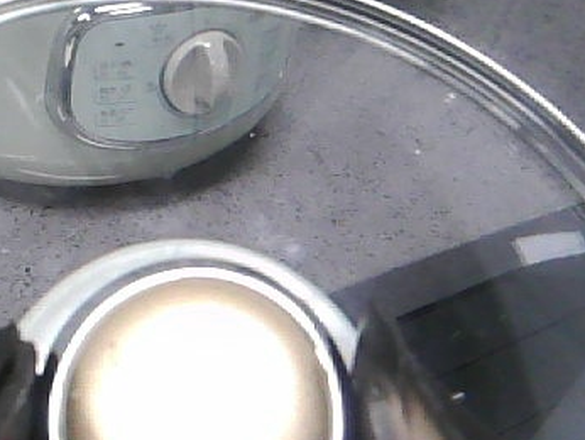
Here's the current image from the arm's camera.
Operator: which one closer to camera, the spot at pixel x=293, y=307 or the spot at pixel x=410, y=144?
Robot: spot at pixel x=293, y=307
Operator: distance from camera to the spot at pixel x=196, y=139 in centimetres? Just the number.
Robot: 38.1
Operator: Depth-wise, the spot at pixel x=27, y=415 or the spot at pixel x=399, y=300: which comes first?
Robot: spot at pixel x=27, y=415
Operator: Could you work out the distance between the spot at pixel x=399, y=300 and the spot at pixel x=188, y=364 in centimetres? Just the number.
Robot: 29.4
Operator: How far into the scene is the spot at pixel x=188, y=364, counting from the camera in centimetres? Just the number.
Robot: 11.4
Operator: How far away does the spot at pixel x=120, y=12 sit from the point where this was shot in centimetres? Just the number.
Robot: 31.7
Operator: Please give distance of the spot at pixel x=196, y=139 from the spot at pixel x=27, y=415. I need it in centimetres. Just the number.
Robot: 28.3
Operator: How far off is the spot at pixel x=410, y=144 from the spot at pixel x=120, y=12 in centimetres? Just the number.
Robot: 21.6
